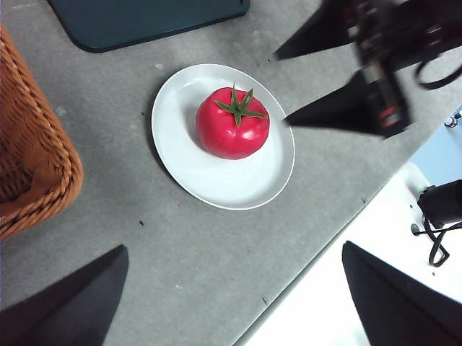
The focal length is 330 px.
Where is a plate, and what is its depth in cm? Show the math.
Pixel: (242, 184)
Endpoints: (167, 81), (278, 192)
Size in pixels = sqrt((278 - 167)**2 + (192 - 81)**2) = 157 px
Physical size ~ 18.7 cm
Depth = focal length * physical size / size in pixels = 330 * 18.7 / 157 = 39.3 cm
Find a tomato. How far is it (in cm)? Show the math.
Pixel: (232, 119)
Endpoints: (195, 122), (268, 122)
Size in pixels = 268 - 195 = 73 px
Physical size ~ 8.2 cm
Depth = focal length * physical size / size in pixels = 330 * 8.2 / 73 = 37.1 cm
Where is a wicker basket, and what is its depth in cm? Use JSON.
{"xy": [40, 166], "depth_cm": 27.5}
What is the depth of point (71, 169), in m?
0.257
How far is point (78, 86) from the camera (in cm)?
34.5
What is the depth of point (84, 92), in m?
0.346
